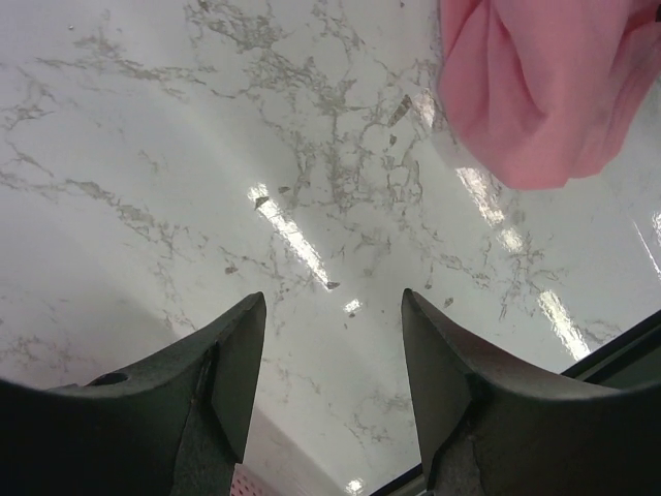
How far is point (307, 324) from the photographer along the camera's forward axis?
354mm

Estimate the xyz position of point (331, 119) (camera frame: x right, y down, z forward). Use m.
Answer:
(-0.004, -0.097, 0.302)

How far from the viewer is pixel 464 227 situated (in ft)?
1.111

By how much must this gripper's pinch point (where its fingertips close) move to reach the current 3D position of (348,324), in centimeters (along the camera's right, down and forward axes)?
(1.2, 4.8, 20.8)

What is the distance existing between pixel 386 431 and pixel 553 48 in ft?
1.142

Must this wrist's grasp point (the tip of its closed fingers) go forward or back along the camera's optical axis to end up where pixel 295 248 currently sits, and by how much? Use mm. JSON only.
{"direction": "forward", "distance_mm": 182}

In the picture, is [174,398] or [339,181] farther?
[339,181]

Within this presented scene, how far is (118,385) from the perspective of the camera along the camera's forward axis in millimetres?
66

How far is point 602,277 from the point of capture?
0.365 m

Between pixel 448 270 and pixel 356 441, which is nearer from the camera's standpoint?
pixel 448 270

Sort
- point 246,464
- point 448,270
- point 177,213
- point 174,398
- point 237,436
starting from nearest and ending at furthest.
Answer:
point 174,398
point 237,436
point 177,213
point 448,270
point 246,464

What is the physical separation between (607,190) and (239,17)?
1.059ft

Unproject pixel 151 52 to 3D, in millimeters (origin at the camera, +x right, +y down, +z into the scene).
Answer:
(-128, -137, 278)

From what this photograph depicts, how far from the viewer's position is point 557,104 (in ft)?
0.766

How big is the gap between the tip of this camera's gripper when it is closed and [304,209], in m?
0.181

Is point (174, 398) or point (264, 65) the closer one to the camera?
point (174, 398)

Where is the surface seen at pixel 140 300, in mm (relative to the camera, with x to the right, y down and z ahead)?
(-162, 42, 333)

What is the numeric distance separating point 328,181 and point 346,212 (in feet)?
0.094

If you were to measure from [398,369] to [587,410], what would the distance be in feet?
1.142

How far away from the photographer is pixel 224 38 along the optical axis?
0.916 ft

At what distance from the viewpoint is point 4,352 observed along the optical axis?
0.337 metres

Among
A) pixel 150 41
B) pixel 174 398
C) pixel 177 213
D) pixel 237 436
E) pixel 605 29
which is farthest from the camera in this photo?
pixel 177 213

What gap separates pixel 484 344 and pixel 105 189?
0.995ft

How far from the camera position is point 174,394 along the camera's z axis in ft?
0.221

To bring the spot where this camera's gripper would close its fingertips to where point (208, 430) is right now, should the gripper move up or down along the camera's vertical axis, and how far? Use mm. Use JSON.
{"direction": "down", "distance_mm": 19}

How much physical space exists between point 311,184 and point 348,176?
3.0 centimetres

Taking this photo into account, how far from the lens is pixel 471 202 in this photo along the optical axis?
33.2 centimetres
